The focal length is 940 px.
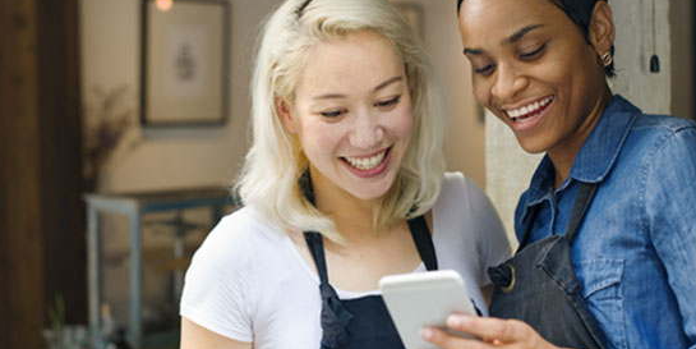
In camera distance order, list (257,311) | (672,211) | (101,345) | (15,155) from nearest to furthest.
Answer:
(672,211) → (257,311) → (101,345) → (15,155)

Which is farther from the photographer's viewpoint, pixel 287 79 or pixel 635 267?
pixel 287 79

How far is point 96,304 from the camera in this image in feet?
11.2

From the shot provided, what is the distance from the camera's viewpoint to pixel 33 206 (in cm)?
447

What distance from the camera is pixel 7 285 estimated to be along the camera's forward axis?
439cm

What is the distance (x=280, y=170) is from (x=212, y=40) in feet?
12.4

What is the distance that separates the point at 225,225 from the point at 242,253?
0.07 metres

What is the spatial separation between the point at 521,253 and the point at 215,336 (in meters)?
0.50

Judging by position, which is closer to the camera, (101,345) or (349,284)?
(349,284)

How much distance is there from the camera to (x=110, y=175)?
16.0ft

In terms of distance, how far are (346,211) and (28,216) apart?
323 cm

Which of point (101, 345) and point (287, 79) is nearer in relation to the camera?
point (287, 79)

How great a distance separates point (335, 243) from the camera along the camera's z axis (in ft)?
5.21

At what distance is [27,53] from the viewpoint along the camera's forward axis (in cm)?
441

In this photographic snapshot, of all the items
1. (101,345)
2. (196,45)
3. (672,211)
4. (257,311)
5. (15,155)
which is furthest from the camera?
(196,45)

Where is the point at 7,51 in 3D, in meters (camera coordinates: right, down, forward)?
(-1.60, -0.57, 4.34)

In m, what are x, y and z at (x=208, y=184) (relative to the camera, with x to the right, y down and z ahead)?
(-0.81, 0.06, 5.42)

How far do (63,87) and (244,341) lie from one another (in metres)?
3.40

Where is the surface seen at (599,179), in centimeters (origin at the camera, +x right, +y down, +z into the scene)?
(32, 1, 121)

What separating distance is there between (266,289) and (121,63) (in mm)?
3652

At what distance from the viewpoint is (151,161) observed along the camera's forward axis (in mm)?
5063

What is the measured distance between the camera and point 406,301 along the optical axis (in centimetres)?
94

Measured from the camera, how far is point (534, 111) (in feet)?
4.12
